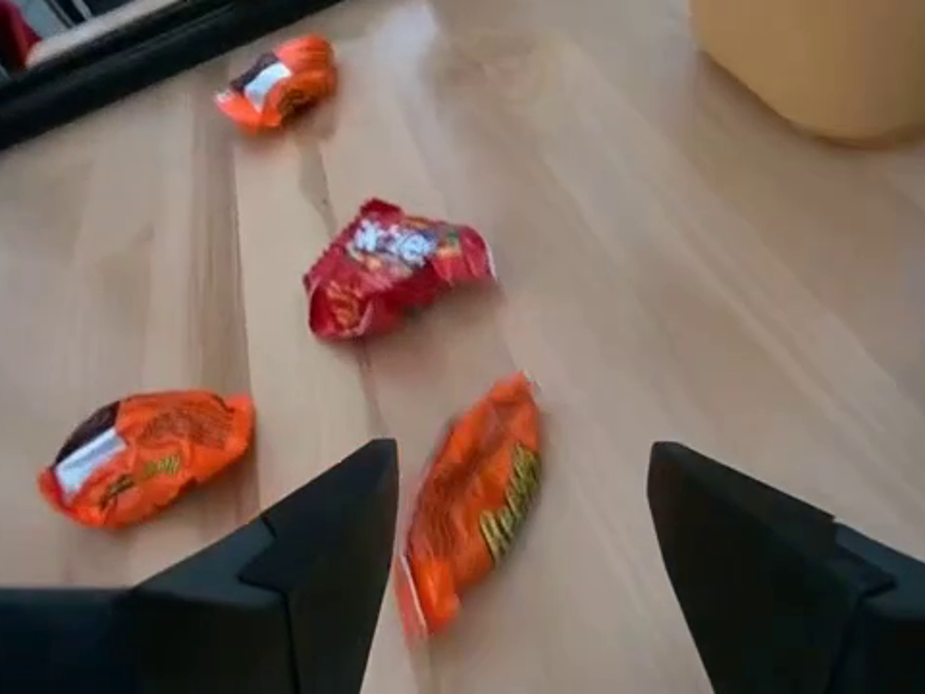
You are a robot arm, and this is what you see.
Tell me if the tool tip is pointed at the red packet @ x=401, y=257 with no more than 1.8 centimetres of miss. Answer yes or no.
No

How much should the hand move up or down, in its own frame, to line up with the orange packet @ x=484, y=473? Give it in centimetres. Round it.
For the arm to point straight at the orange packet @ x=484, y=473, its up/down shift in the tool frame is 4 centimetres down.

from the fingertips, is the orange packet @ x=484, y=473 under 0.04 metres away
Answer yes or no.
No

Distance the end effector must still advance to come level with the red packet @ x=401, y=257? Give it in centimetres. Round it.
Moving straight along its axis, the tool tip reaches the level of the red packet @ x=401, y=257 after 13 centimetres.

